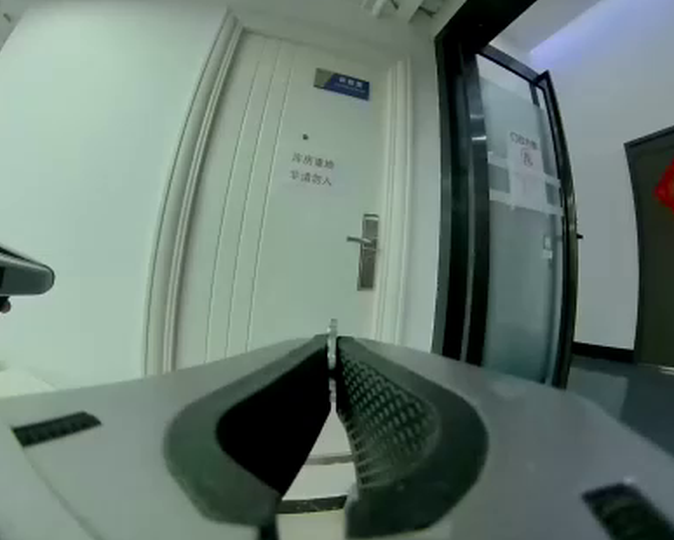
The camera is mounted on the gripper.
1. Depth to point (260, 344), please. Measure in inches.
41.7 in
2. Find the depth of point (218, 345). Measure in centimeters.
101.2 cm
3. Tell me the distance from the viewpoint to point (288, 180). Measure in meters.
1.059 m
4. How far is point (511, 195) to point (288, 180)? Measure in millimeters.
1086 mm
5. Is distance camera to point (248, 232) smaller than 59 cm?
no
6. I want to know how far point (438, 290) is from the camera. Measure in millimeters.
1229 mm
